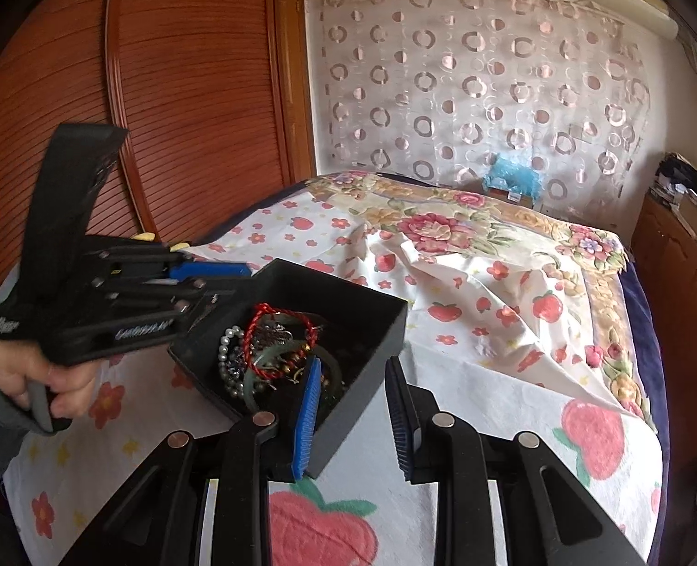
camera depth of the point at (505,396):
18.4 centimetres
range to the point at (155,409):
18.8 centimetres
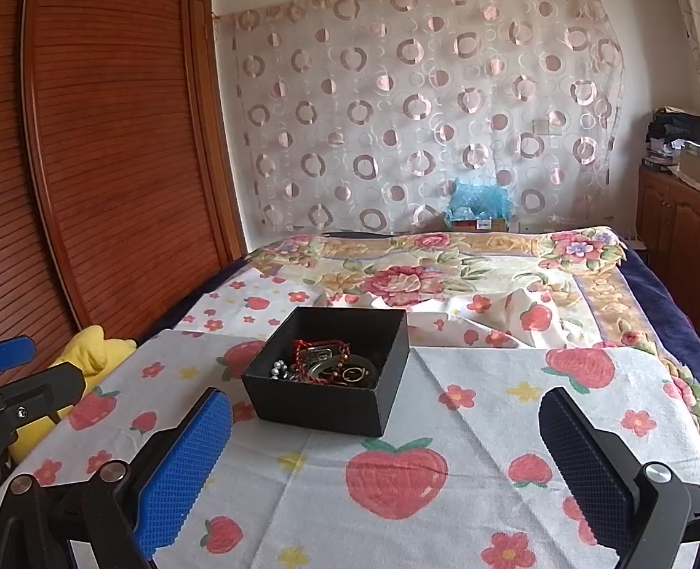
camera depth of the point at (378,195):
217.2 centimetres
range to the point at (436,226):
216.3 centimetres
